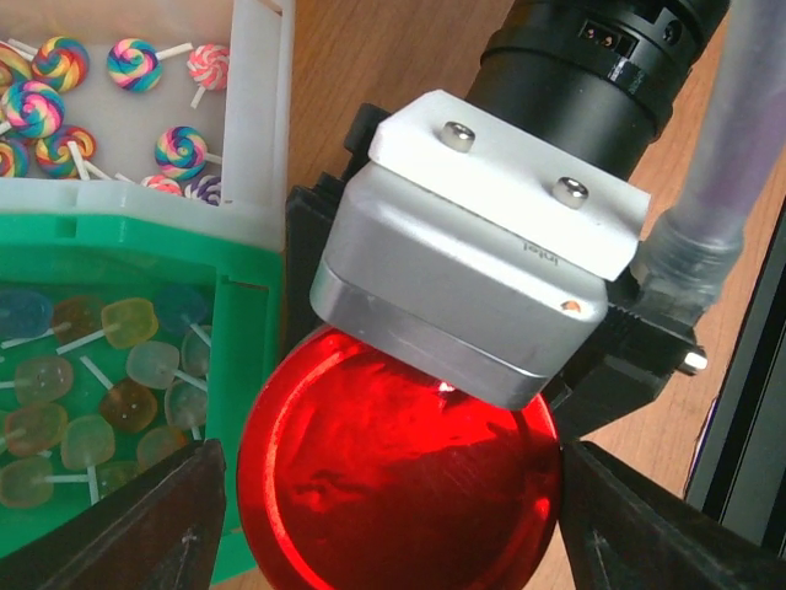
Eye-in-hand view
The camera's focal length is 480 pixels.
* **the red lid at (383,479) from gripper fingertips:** 0.2in
